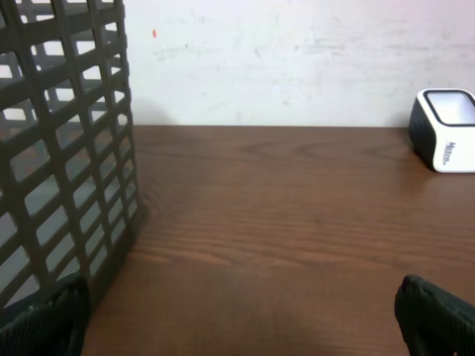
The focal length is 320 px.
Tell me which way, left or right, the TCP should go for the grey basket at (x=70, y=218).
left
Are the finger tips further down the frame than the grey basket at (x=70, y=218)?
yes
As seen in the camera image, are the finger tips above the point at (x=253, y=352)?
yes
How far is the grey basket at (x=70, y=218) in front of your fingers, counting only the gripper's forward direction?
11.5cm
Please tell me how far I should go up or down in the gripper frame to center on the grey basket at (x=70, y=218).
4.9cm down
